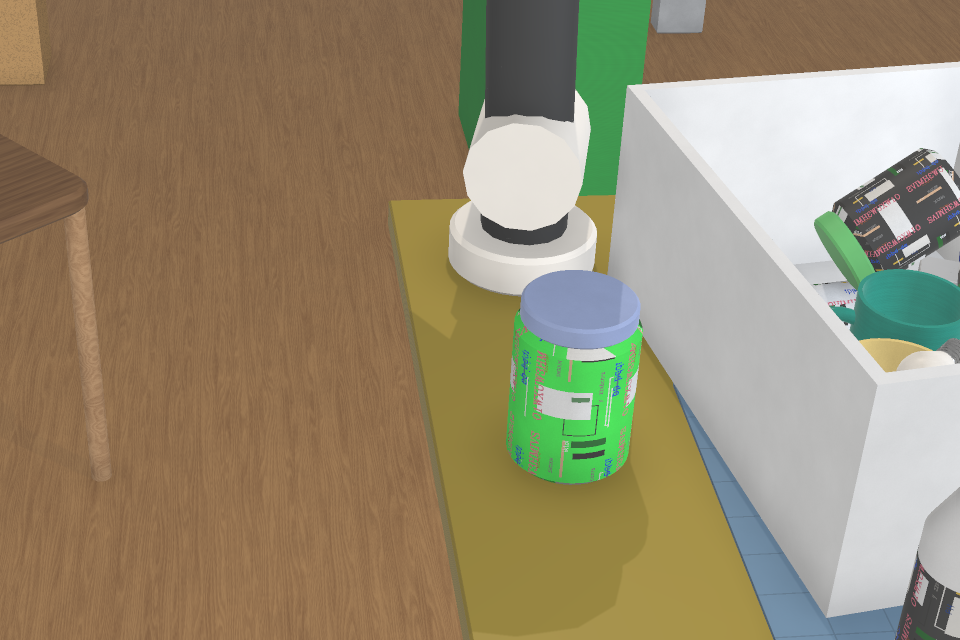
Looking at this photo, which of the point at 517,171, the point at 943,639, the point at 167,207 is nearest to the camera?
the point at 943,639

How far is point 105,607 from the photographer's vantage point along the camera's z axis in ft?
6.563

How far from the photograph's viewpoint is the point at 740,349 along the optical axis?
102.2cm

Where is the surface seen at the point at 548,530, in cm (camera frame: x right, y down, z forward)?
(4.4, 13.4, 100.2)

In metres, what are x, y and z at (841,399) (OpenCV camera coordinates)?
(0.206, 0.045, 0.893)

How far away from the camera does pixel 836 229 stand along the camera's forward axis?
1122mm

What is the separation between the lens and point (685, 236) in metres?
1.093

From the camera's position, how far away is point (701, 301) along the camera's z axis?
1.078 metres

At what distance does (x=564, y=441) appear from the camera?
101.7cm

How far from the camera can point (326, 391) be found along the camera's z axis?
2.425 meters

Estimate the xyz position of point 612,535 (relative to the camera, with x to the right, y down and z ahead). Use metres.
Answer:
(0.084, 0.137, 1.001)

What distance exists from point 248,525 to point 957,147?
1199 mm

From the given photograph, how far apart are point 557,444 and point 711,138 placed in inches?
12.45

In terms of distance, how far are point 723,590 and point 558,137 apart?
1.244 feet

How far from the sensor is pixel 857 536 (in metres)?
0.910

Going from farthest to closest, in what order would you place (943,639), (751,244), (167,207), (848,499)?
1. (167,207)
2. (751,244)
3. (848,499)
4. (943,639)

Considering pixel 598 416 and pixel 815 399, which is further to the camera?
pixel 598 416

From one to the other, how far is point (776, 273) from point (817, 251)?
1.149 ft

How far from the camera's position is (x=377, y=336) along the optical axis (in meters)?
2.563

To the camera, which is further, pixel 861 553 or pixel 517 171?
pixel 517 171

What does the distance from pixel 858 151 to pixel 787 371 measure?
1.166ft

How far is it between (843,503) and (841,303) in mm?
279

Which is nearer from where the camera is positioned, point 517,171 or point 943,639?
point 943,639
